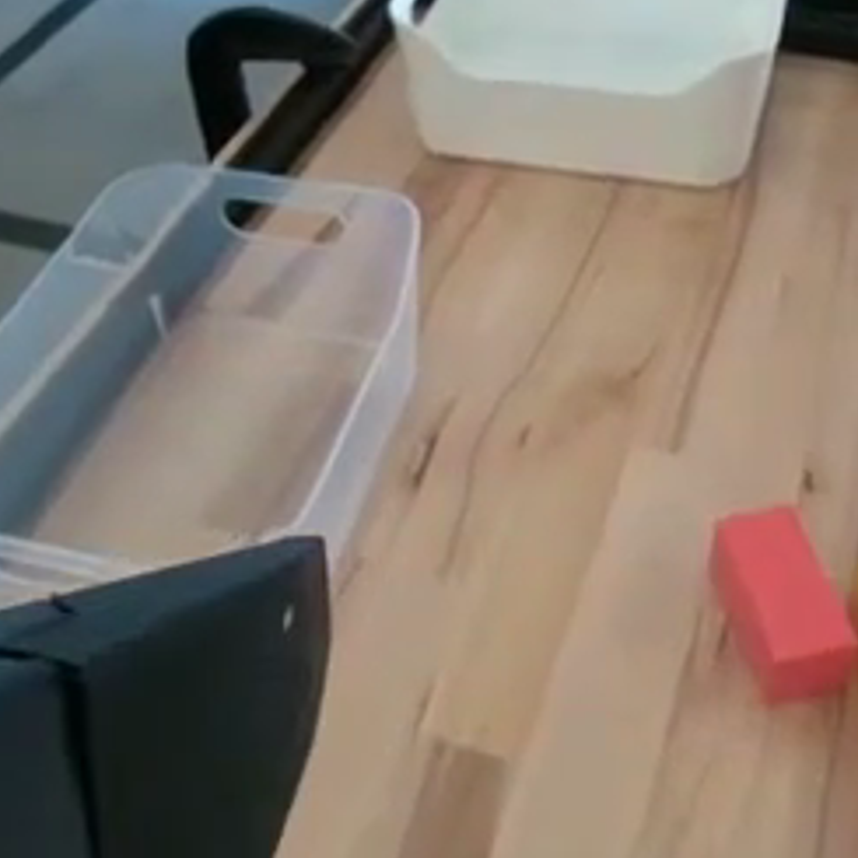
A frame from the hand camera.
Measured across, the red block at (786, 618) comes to 3.6 centimetres.
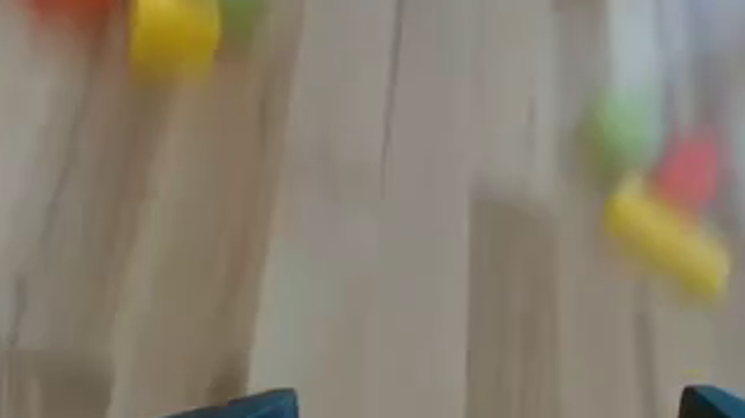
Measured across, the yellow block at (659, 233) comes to 2.8 centimetres.
